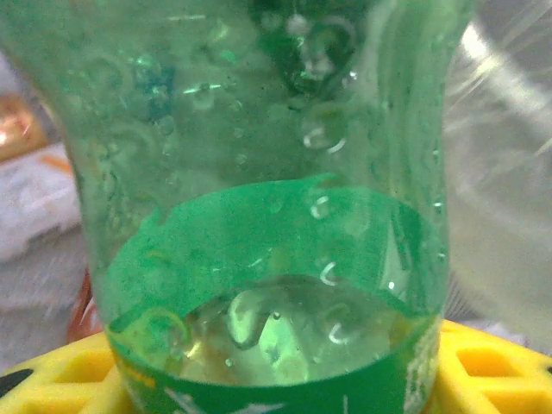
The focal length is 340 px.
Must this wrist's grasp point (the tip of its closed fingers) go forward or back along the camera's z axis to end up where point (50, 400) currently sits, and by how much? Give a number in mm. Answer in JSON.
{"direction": "back", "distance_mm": 34}

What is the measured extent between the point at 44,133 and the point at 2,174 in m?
0.054

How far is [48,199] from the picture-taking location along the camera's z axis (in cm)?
25.1

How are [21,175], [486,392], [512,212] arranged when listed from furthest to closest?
[21,175] > [512,212] > [486,392]

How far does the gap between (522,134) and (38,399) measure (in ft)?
0.515

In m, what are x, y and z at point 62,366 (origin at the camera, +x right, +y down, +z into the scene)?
(-0.044, 0.032, 0.068)

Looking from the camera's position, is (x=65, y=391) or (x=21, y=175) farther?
(x=21, y=175)

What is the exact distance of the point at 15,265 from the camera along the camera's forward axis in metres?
0.280

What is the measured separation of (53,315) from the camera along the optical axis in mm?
275

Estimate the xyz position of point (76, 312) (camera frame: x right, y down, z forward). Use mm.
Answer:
(-149, 77, 246)

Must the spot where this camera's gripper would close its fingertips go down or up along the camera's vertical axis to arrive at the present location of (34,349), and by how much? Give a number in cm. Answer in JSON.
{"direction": "down", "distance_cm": 7.6}

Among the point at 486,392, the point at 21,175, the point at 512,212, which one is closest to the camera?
the point at 486,392

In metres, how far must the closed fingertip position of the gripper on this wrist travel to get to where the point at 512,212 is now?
0.109

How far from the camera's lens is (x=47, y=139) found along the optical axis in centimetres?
28.8

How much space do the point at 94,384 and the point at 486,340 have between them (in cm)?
7.9

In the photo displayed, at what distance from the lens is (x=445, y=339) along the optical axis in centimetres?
7.3

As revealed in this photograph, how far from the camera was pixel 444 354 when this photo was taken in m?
0.067

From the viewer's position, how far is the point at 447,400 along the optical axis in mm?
61

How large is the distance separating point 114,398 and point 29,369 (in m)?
0.019

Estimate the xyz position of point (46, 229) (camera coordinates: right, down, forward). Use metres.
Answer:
(-0.176, 0.017, 0.251)

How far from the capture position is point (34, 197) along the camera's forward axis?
0.247 m

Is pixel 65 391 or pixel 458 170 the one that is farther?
pixel 458 170

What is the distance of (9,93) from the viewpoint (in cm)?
31.3

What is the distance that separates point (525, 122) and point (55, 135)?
0.342 metres

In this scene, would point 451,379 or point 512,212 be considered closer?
point 451,379

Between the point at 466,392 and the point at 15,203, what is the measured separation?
289 millimetres

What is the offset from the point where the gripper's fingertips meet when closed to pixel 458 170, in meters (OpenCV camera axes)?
(0.072, -0.050, 0.045)
